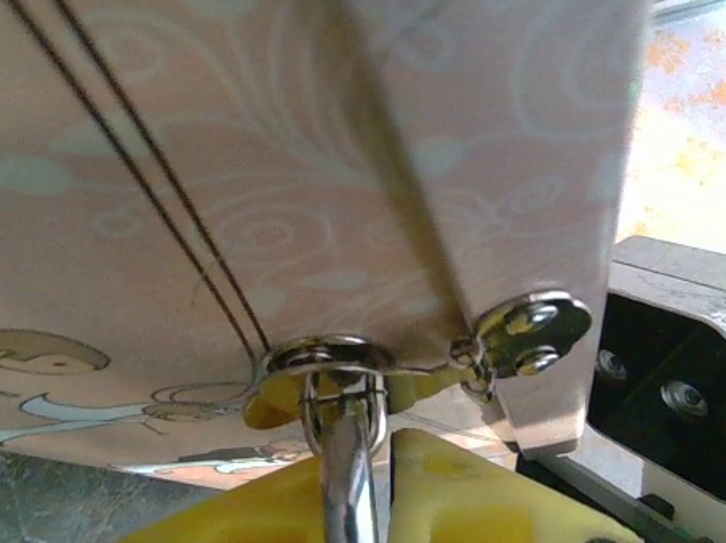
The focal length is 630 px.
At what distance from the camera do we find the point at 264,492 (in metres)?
0.075

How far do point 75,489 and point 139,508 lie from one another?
0.071 feet

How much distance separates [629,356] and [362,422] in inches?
3.07

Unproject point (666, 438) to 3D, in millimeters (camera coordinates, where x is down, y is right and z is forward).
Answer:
(33, 61, 126)

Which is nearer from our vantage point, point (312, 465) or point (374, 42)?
point (374, 42)

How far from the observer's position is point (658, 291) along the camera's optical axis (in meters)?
0.116

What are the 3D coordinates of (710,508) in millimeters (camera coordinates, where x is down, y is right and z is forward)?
(62, 92, 166)

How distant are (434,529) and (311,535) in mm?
13

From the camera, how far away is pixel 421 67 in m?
0.037

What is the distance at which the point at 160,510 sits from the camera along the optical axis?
160 millimetres

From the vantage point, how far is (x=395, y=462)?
0.268ft

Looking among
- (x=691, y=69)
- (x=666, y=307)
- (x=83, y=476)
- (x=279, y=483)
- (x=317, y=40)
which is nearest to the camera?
(x=317, y=40)

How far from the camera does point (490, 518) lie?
72mm

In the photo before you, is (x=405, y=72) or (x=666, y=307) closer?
(x=405, y=72)

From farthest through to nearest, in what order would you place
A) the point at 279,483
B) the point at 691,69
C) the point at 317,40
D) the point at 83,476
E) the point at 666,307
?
the point at 691,69 → the point at 83,476 → the point at 666,307 → the point at 279,483 → the point at 317,40

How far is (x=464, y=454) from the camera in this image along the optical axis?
84 millimetres

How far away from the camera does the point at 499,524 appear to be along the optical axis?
0.234ft

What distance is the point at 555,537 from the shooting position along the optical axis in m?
0.064

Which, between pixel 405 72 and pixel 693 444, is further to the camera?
pixel 693 444

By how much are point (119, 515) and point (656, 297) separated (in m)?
0.124

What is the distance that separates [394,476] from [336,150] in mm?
49

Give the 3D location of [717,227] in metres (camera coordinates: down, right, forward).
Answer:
(-0.048, 0.383, 0.667)
